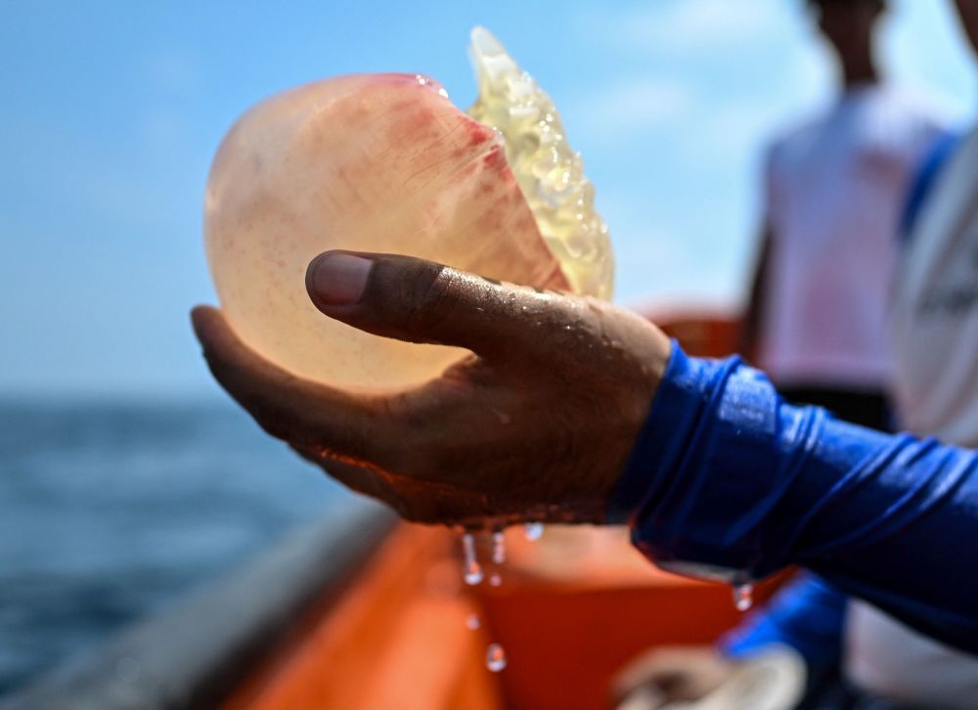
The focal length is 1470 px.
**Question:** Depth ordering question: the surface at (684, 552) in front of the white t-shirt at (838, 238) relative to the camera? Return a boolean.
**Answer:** true

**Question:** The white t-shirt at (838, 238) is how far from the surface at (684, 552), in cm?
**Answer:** about 172 cm

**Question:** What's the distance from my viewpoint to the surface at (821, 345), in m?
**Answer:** about 2.71 m

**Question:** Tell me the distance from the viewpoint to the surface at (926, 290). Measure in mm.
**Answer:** about 1483 mm

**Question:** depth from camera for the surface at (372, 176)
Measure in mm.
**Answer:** about 872 mm

